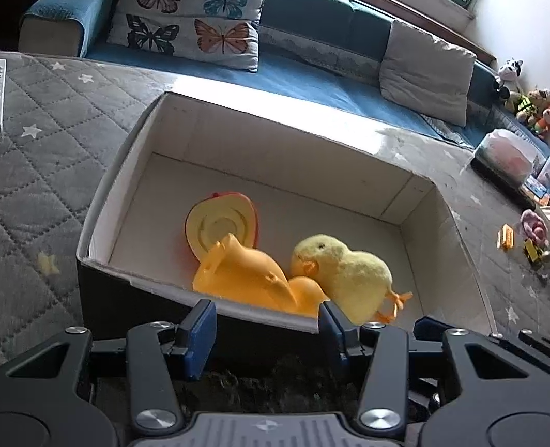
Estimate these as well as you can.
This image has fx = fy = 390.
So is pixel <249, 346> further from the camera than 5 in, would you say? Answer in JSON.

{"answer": true}

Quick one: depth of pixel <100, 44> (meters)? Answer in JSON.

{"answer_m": 1.199}

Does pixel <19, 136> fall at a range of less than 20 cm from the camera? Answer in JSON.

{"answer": false}

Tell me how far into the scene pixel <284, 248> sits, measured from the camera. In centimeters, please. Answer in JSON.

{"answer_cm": 32.7}

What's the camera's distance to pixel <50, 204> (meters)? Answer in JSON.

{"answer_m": 0.271}

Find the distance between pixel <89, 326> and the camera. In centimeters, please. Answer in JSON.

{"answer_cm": 21.2}

